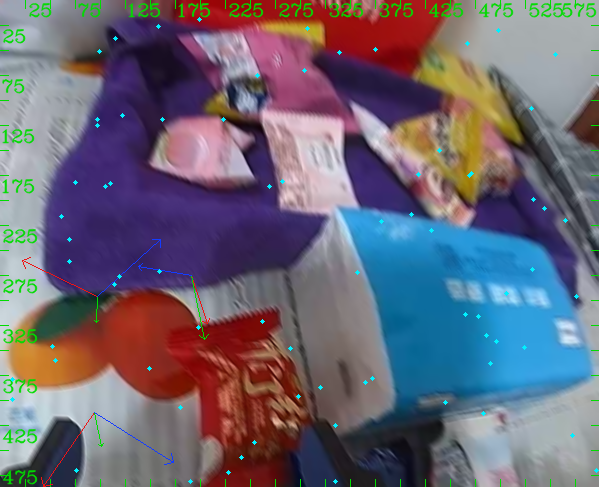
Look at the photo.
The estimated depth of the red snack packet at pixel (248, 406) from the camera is 5.7 in.
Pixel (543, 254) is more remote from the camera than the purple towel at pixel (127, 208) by 2.6 in.
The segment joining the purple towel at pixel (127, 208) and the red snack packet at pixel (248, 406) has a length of 3.6 in.
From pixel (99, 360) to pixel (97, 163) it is 3.4 in.
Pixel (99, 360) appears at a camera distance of 6.2 in.
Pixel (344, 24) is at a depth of 13.6 in.
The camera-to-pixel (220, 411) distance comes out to 5.6 in.
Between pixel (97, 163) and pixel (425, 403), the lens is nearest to pixel (425, 403).
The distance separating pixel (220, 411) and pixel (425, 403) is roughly 2.9 in.
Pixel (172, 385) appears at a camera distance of 6.4 in.
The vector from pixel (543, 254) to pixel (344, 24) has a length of 9.6 in.
